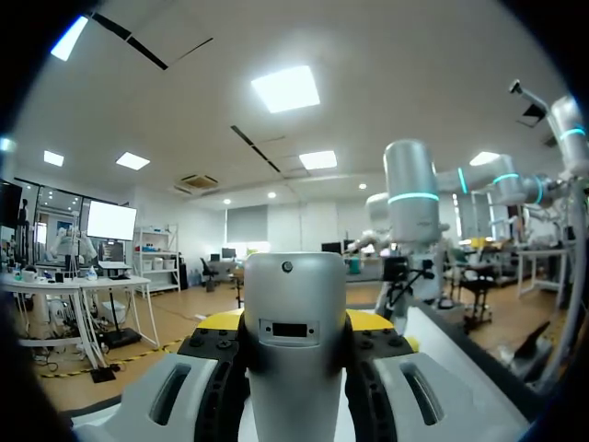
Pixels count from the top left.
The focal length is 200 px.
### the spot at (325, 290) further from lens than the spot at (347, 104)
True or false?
False.

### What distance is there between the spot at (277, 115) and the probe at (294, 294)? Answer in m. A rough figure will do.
2.5 metres.

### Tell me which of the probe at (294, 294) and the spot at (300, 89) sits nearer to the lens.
The probe at (294, 294).

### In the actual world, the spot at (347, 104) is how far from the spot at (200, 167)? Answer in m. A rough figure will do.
2.8 metres.

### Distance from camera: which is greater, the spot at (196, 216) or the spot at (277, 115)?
The spot at (196, 216).

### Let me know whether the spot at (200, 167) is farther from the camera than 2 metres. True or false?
True.

